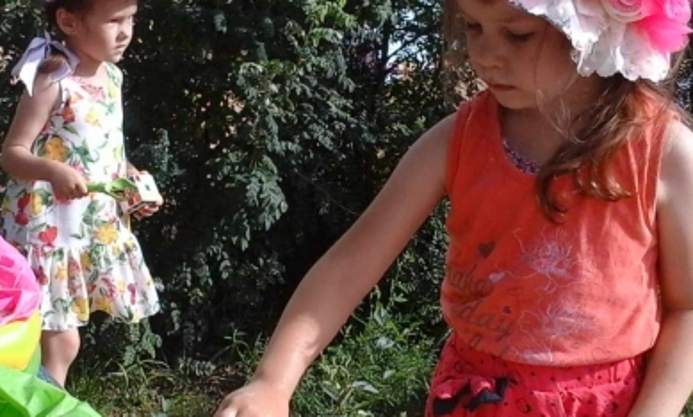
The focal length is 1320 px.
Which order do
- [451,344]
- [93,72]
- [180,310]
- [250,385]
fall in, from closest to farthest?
[250,385], [451,344], [93,72], [180,310]

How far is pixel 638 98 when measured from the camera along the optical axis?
197cm

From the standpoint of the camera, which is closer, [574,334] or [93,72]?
[574,334]

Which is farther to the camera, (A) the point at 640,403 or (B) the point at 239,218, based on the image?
(B) the point at 239,218

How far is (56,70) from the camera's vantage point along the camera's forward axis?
348 cm

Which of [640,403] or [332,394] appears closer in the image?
[640,403]

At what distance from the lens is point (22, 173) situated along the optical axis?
3.32 m

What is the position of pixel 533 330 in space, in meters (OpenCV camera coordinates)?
(0.28, 0.18, 2.00)

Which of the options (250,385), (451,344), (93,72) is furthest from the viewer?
(93,72)

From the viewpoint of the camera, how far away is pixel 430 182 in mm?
2095

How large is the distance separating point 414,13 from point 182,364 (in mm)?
1372

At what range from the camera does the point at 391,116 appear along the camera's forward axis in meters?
4.42

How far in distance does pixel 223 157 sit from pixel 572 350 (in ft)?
7.21

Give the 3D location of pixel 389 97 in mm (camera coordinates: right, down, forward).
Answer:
(141, -371, 4475)

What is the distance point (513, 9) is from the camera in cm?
189

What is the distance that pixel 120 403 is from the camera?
159 inches

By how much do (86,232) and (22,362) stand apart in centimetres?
95

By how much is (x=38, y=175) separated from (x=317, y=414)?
1245mm

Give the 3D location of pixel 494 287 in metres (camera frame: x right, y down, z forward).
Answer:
(0.23, 0.12, 2.04)

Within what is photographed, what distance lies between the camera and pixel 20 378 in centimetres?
229

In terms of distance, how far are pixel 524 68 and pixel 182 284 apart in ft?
7.81

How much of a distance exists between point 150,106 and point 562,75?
243cm

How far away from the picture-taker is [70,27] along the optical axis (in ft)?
11.4
